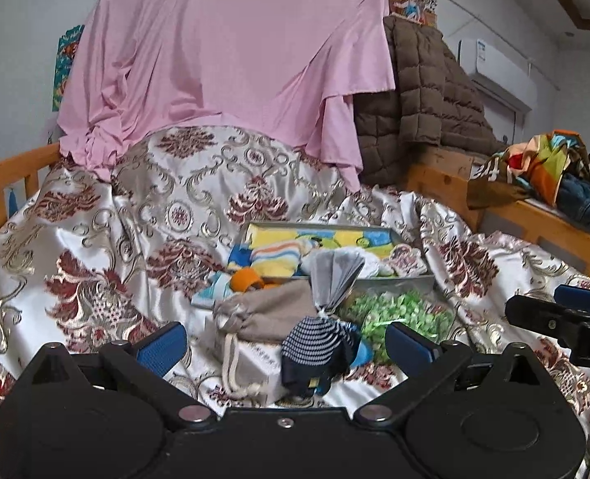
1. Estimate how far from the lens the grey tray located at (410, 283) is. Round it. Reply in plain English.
Along the camera's viewing axis, the grey tray located at (410, 283) is 0.48 m out.
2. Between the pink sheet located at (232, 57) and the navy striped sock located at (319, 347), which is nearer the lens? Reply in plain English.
Between the navy striped sock located at (319, 347) and the pink sheet located at (232, 57), the one that comes first in depth is the navy striped sock.
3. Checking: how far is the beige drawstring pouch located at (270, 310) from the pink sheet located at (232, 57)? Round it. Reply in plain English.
Measured point to point, the beige drawstring pouch located at (270, 310) and the pink sheet located at (232, 57) are 1.04 m apart.
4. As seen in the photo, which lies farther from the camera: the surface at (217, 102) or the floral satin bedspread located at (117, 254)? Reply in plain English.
Of the surface at (217, 102) and the floral satin bedspread located at (117, 254), the camera is farther from the surface at (217, 102).
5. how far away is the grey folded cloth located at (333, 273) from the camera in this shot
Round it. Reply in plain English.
Measured from the camera, the grey folded cloth located at (333, 273) is 0.44 m away.
